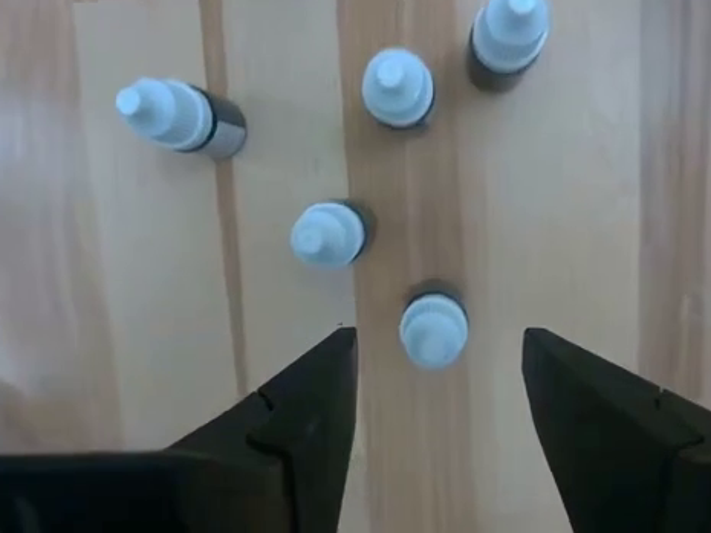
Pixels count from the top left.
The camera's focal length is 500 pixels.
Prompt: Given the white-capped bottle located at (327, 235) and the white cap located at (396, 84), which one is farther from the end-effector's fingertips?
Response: the white cap

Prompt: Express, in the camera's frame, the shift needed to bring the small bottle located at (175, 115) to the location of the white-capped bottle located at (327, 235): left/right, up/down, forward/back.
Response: 0.039 metres right, then 0.030 metres down, then 0.005 metres back

